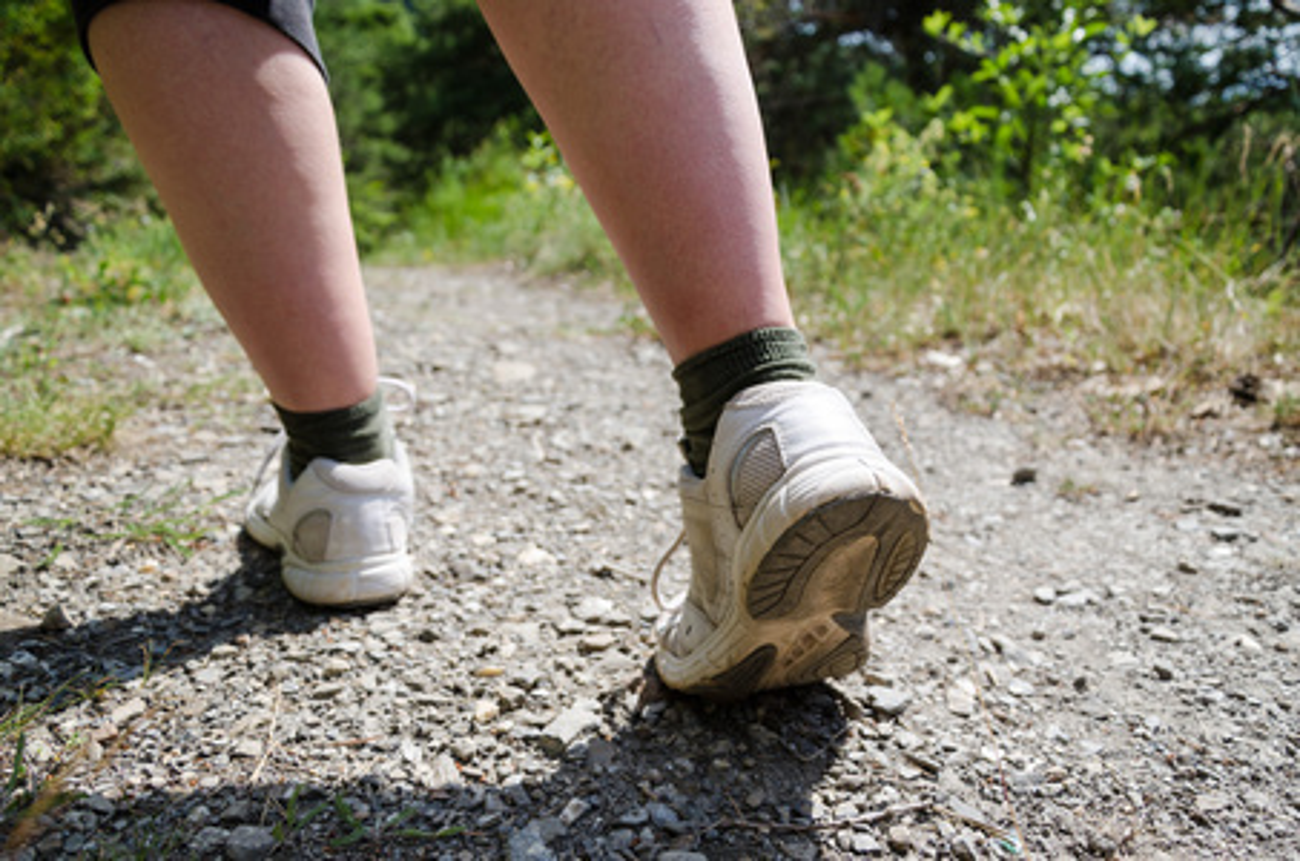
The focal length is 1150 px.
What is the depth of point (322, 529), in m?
0.76
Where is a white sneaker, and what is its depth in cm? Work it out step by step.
Position in the image: (787, 546)
Endpoints: (730, 698), (842, 397)
Span in pixels = √((842 − 730)² + (698 − 397)²) = 321 px
Actual span ≈ 15.6 cm
Depth = focal length × actual span ÷ span in pixels = 1150 × 15.6 ÷ 321 = 55.9 cm
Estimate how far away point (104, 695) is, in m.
0.66
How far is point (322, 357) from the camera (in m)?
0.70
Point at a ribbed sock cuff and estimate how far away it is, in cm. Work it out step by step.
Position in the image: (733, 380)
Endpoints: (684, 423), (796, 331)
Span in pixels = √((796 − 684)² + (423 − 331)²) = 145 px
Actual span ≈ 7.2 cm
Depth = focal length × actual span ÷ span in pixels = 1150 × 7.2 ÷ 145 = 57.1 cm
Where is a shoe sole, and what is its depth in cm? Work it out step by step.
Position in the image: (819, 595)
Endpoints: (721, 698), (908, 500)
Span in pixels = √((908 − 721)² + (698 − 500)²) = 272 px
Actual span ≈ 13.2 cm
Depth = focal length × actual span ÷ span in pixels = 1150 × 13.2 ÷ 272 = 55.8 cm
